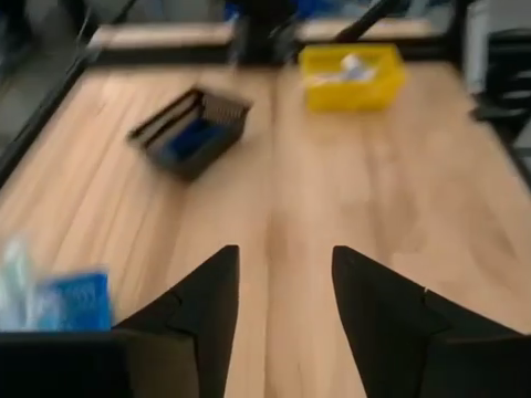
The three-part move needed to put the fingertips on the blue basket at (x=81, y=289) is 7.0 in to the left, 5.5 in down and 7.8 in forward.
